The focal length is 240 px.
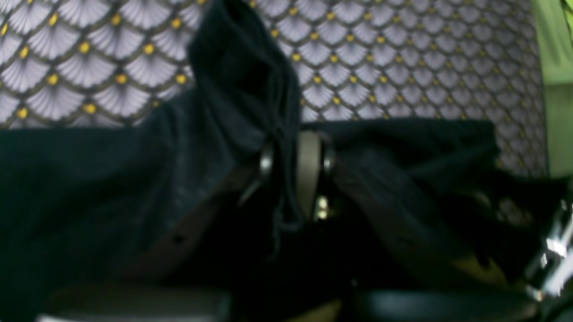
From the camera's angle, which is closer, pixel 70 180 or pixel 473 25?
pixel 70 180

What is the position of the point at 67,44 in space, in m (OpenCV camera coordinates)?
(-0.146, -0.078, 0.156)

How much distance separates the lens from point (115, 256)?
144mm

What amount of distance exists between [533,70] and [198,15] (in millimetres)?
424

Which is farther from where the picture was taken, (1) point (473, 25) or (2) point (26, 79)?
(1) point (473, 25)

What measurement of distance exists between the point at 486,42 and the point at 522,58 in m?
0.071

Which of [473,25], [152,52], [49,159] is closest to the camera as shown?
[49,159]

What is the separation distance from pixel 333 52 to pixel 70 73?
0.658ft

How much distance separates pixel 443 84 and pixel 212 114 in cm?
25.5

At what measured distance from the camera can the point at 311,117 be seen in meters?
0.219

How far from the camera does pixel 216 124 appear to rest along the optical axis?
16.2cm

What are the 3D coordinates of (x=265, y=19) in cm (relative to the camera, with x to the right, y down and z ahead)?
(-2.1, -12.1, 20.3)

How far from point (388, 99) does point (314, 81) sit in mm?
84

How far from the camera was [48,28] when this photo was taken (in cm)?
15.3

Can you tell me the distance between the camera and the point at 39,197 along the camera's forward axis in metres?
0.134

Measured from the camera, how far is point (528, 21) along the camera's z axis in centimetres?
32.0

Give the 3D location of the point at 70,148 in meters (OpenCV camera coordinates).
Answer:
(-0.132, -0.009, 0.144)

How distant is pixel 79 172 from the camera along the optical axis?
0.141 m

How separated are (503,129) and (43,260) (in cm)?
45.7

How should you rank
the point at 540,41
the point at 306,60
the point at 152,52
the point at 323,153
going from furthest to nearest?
1. the point at 540,41
2. the point at 306,60
3. the point at 152,52
4. the point at 323,153

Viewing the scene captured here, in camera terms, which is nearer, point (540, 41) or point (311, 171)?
point (311, 171)

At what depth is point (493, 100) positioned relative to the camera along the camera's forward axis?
300mm

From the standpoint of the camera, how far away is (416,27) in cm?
25.8
